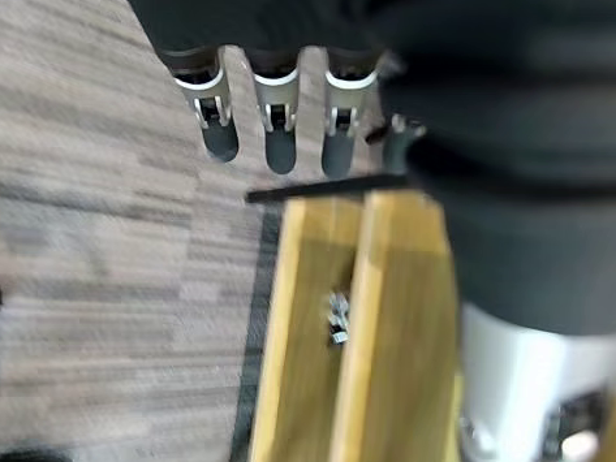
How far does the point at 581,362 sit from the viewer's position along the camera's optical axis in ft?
0.270

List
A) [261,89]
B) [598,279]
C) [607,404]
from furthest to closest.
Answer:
[261,89], [607,404], [598,279]

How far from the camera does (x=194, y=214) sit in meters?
0.668

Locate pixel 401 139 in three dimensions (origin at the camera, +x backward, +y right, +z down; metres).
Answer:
(-0.124, 0.029, -0.028)

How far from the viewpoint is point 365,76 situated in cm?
11.6

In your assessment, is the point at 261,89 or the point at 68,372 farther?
the point at 68,372

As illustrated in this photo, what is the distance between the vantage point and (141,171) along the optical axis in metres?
0.623

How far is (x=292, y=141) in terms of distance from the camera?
0.190 metres

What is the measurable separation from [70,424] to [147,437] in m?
0.112

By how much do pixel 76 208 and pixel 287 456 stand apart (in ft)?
1.607

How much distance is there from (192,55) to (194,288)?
1.971 ft

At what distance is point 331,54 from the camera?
0.366 feet

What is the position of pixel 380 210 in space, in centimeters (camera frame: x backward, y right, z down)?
(-48.9, 9.0, -2.5)

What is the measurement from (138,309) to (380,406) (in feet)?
1.249

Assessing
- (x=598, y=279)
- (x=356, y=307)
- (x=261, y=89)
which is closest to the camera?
(x=598, y=279)

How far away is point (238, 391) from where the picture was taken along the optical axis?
0.725 m

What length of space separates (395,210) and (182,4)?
44.6 centimetres

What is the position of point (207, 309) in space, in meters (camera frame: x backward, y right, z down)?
(-0.688, -0.165, 0.131)

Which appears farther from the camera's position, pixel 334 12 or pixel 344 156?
pixel 344 156

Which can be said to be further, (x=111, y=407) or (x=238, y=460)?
(x=238, y=460)

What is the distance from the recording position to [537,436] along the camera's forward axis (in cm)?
9.9

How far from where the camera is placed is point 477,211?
0.063 metres

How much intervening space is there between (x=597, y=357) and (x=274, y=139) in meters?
0.148
